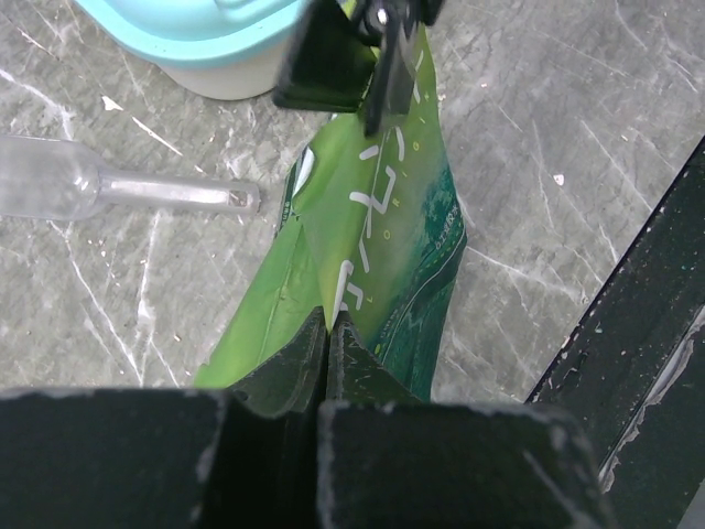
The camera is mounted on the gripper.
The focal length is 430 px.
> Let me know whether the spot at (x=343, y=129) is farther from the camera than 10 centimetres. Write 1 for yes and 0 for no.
1
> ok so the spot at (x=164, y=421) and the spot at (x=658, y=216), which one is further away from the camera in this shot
The spot at (x=658, y=216).
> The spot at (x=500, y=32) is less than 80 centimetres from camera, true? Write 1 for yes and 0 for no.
1
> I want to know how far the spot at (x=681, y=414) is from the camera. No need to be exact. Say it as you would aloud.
Twenty-nine centimetres.
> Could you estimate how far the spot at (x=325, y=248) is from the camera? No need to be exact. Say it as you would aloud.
Fourteen centimetres.
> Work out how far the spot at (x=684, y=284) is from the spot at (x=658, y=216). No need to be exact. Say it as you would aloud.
Six centimetres.
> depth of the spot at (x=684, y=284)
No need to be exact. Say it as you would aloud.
Thirty-two centimetres.
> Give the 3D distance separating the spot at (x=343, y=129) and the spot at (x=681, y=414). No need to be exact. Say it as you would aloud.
Thirty-one centimetres.
